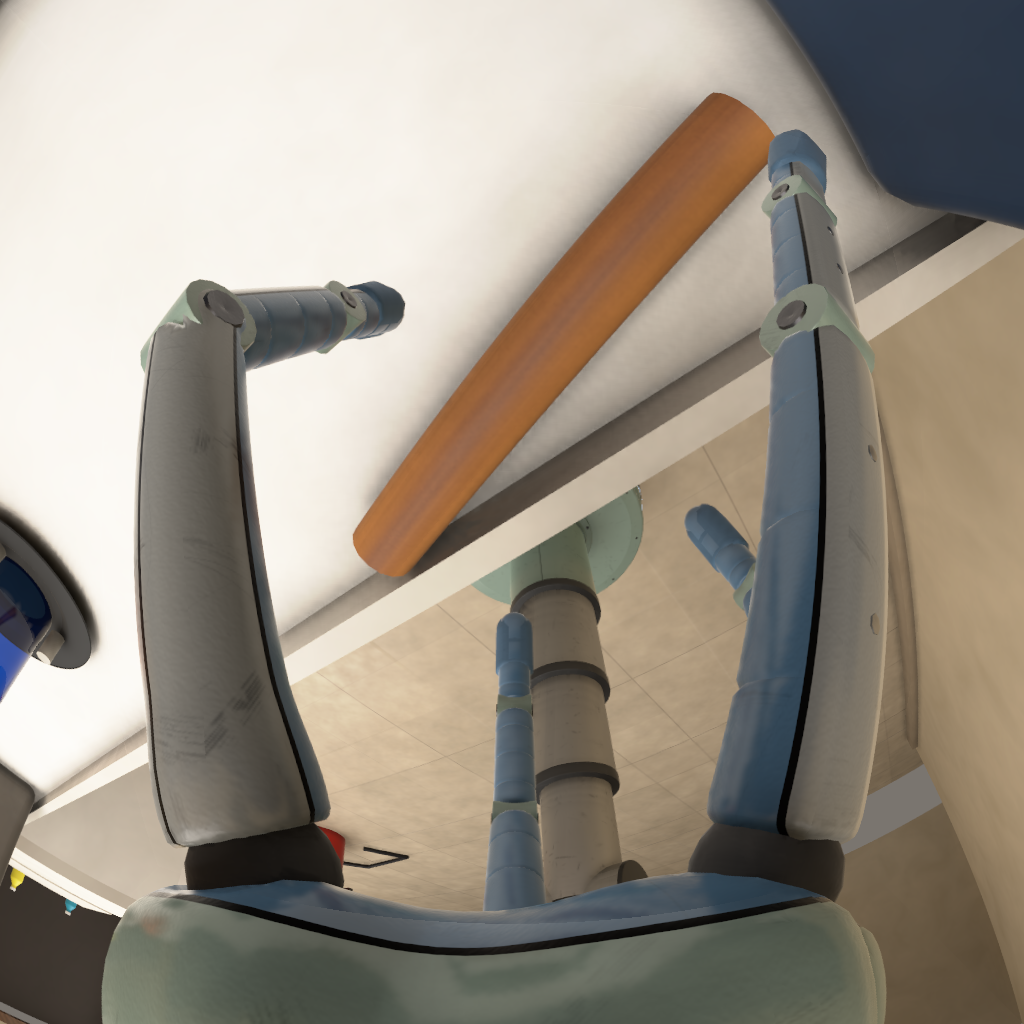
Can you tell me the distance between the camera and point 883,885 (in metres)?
3.350

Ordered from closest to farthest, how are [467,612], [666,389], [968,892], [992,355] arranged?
1. [666,389]
2. [992,355]
3. [467,612]
4. [968,892]

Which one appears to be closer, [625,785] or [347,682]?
[347,682]

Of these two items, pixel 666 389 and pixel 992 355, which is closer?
pixel 666 389

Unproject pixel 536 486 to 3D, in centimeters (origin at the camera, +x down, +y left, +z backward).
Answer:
(-1.2, -1.2, -24.9)

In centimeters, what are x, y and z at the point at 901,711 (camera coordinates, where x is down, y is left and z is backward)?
(109.9, -214.6, -218.5)

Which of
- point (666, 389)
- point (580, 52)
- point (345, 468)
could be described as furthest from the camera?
point (345, 468)

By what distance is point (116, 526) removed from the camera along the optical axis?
276 mm

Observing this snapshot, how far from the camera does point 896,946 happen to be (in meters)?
2.782

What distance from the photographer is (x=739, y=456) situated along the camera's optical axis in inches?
51.63

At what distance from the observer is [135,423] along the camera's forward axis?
238mm

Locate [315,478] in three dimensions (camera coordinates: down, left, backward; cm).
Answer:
(-1.8, 10.3, -26.2)

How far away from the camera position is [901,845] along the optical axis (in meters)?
3.519

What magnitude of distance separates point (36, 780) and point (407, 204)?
3.569 ft

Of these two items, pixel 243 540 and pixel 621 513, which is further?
pixel 621 513

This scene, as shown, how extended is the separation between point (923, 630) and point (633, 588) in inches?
48.31

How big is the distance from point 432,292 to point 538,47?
4.65 inches

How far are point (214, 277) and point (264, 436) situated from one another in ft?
0.280

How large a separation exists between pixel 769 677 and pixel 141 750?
0.561 meters

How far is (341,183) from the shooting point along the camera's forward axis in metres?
0.182

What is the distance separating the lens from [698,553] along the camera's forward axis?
1.492 meters

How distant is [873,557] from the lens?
4.4 cm

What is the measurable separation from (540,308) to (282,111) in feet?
0.473
